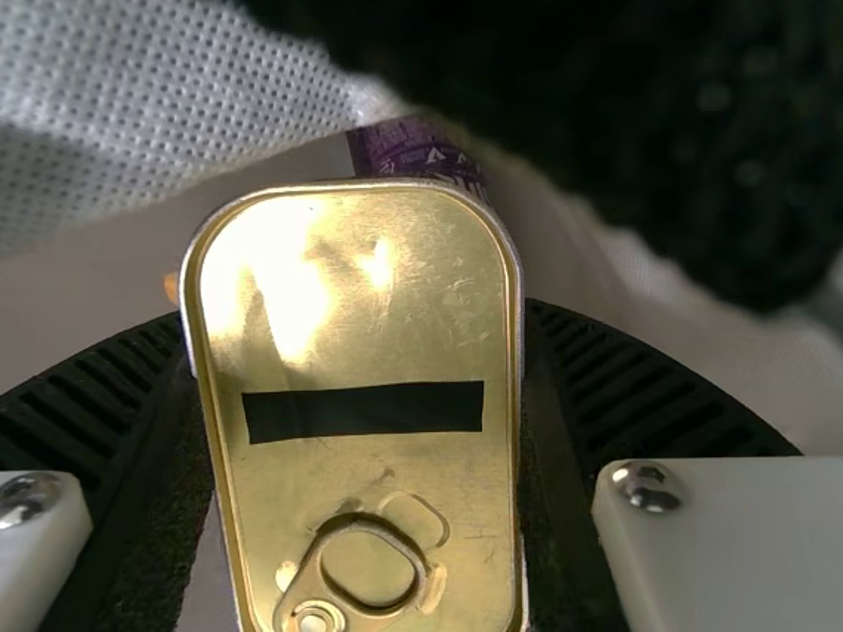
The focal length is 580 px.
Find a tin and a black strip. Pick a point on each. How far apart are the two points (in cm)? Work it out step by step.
Tin: pixel (354, 307), depth ≈ 9.4 cm
Black strip: pixel (400, 409), depth ≈ 9.7 cm
Difference across the image ≈ 1.9 cm
Depth difference = 9.7 − 9.4 = 0.3 cm
Straight-line distance = √(difference across the image² + depth difference²) = √(1.9² + 0.3²) = 1.9 cm
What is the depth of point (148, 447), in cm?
7.8
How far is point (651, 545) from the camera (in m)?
0.057
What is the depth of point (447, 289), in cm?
9.3
